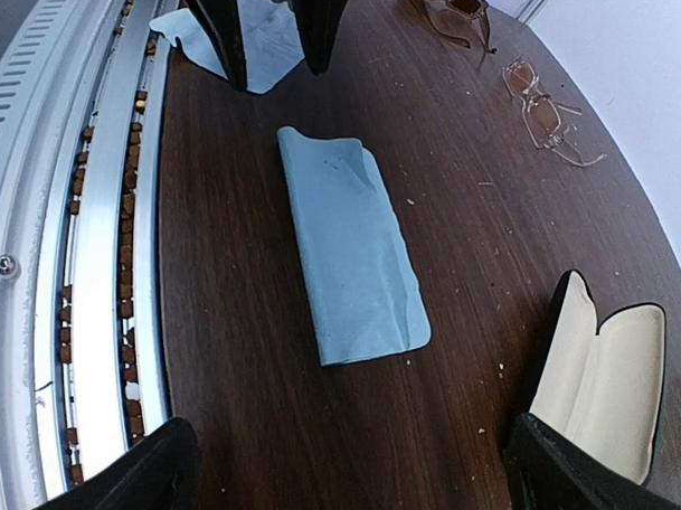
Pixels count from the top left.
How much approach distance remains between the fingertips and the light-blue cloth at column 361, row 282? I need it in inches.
4.3

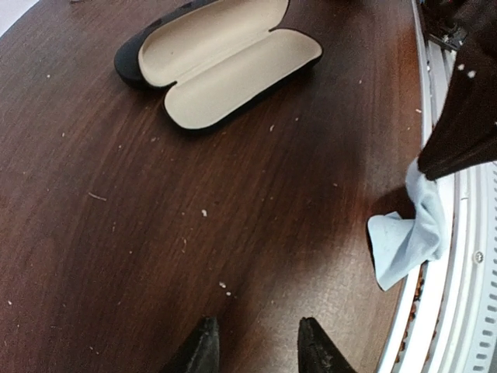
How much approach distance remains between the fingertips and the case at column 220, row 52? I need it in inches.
6.9

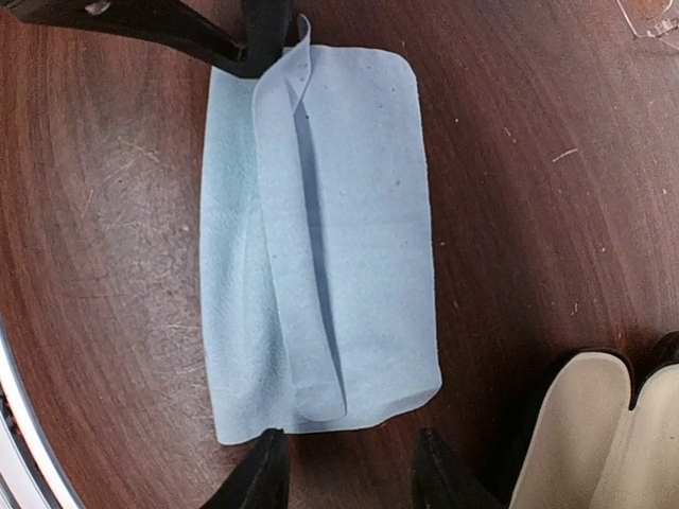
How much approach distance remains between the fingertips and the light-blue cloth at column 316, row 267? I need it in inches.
1.5

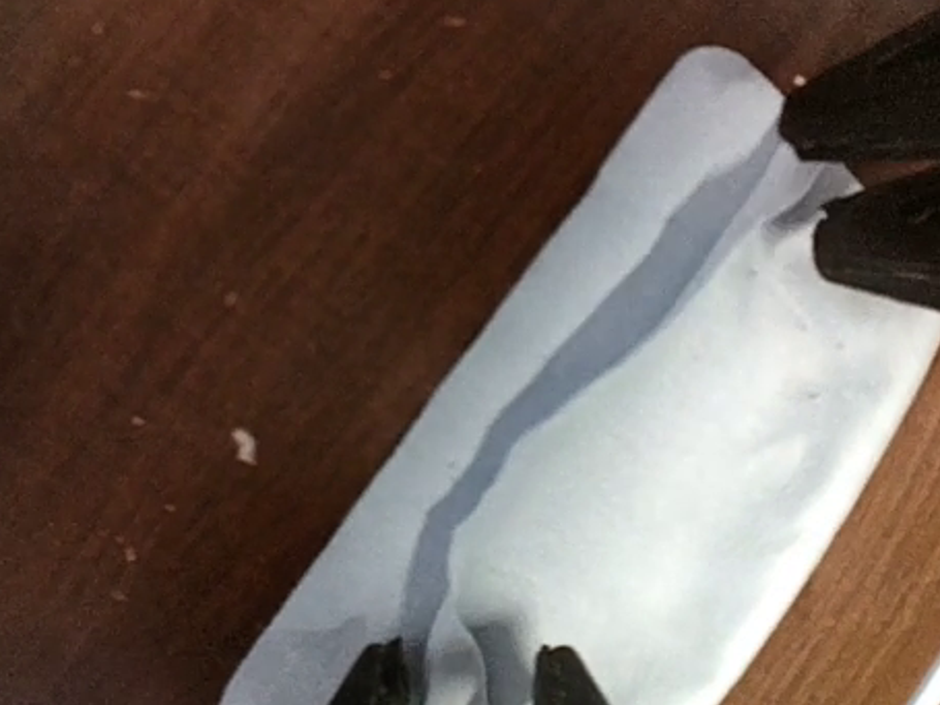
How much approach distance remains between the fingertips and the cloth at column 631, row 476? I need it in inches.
0.7

